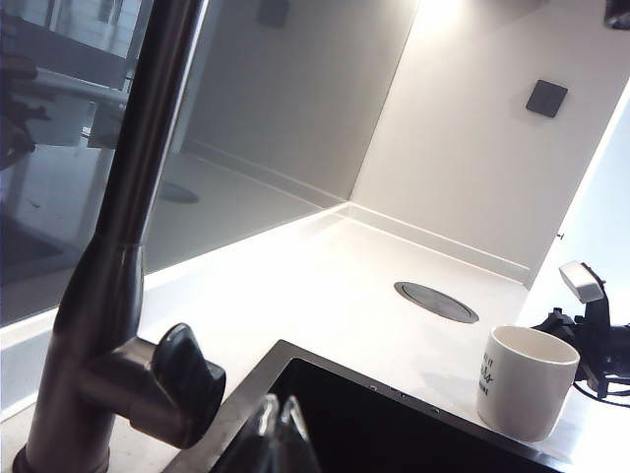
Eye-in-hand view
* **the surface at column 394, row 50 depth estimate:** 1303 millimeters.
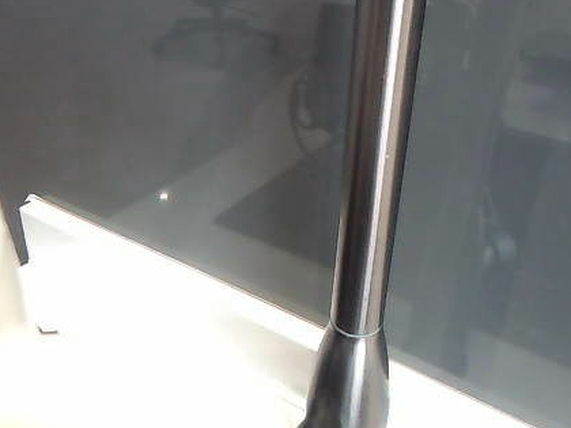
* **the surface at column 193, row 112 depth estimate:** 382 millimeters.
